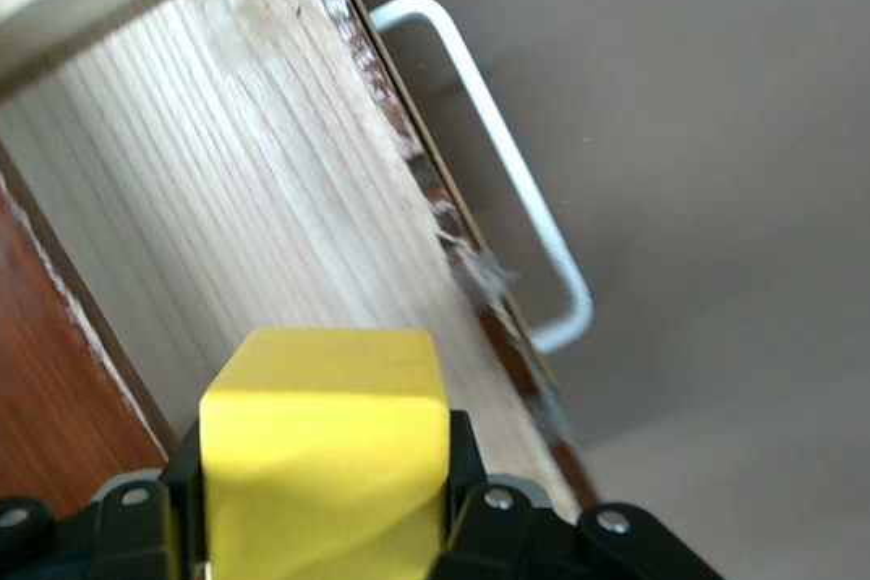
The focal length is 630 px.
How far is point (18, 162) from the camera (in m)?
0.33
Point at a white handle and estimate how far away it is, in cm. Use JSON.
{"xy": [567, 328], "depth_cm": 27.5}
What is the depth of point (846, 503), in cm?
41.9
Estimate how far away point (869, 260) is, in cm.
39.4
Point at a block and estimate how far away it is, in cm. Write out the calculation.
Position in the image: (323, 423)
Endpoints: (203, 465), (447, 465)
Span in pixels = 447 - 203 = 244 px
True span ~ 4.9 cm
Distance from the camera = focal length * true span / span in pixels = 630 * 4.9 / 244 = 12.7 cm
